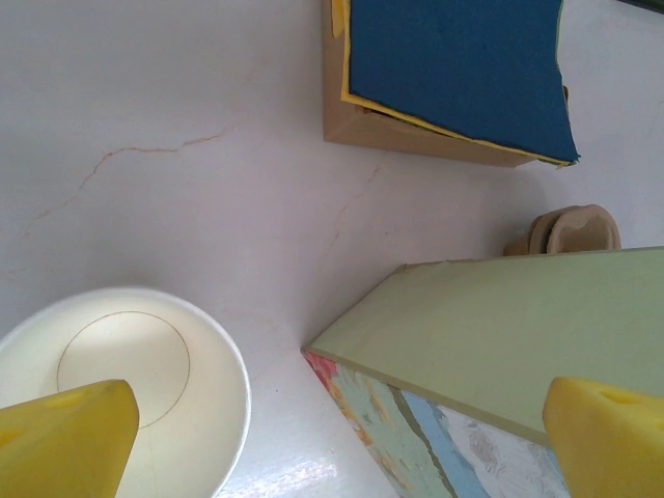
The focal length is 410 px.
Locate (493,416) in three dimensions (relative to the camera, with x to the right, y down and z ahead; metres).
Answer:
(0.050, 0.053, 0.127)

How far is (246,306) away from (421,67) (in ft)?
0.653

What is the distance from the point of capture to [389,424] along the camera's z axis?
211 millimetres

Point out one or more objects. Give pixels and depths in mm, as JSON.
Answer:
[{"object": "lidless brown cup", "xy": [586, 230], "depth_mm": 364}]

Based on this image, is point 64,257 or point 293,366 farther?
point 293,366

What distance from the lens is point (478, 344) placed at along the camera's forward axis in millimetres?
164

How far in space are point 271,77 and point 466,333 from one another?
0.735 ft

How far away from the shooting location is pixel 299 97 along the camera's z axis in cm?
30.3

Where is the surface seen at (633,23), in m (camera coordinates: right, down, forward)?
(0.380, -0.284, 0.511)

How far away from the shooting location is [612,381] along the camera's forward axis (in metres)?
0.114

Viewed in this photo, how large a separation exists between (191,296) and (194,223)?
0.153 ft

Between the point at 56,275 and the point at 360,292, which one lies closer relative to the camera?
the point at 56,275

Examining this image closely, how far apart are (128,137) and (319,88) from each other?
0.141 m

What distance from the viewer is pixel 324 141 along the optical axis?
309 mm

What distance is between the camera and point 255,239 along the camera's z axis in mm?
280

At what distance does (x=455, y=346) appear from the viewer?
0.565 feet

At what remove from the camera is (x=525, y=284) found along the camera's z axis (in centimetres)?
18.4

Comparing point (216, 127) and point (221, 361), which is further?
point (216, 127)
